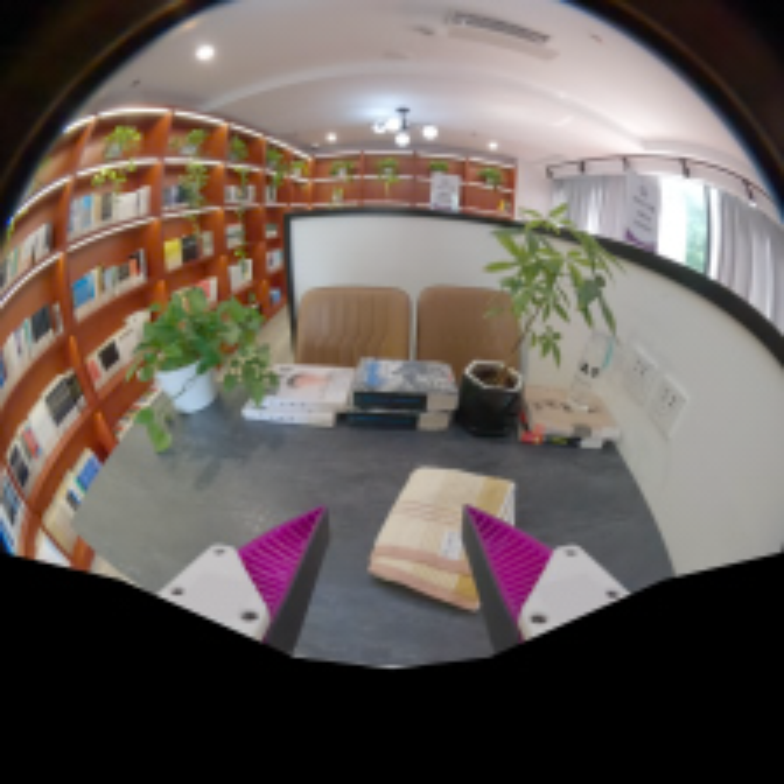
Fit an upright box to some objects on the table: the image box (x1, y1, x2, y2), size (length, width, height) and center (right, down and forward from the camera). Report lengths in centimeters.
1. beige folded towel: [368, 469, 514, 609], [19.6, 16.5, 5.7], [7.4, 19.7, 39.1] cm

